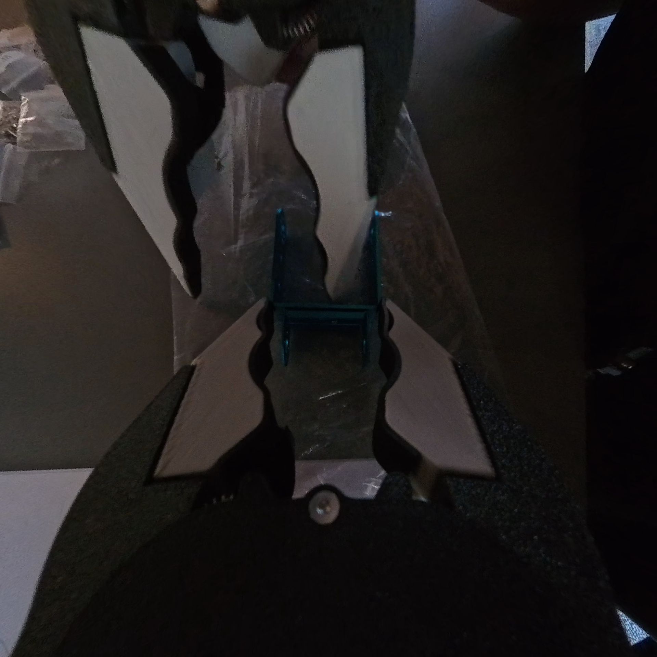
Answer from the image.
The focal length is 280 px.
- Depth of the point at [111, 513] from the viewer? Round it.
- The point at [111, 513] is at a depth of 0.05 m.
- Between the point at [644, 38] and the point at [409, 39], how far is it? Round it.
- The point at [409, 39] and the point at [644, 38] are 0.20 m apart.
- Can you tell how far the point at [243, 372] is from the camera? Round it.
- From the viewpoint of this photo, the point at [243, 372] is 0.09 m away.
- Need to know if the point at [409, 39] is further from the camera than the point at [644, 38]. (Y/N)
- N
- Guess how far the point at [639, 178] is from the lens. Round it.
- The point at [639, 178] lies at roughly 0.14 m from the camera.
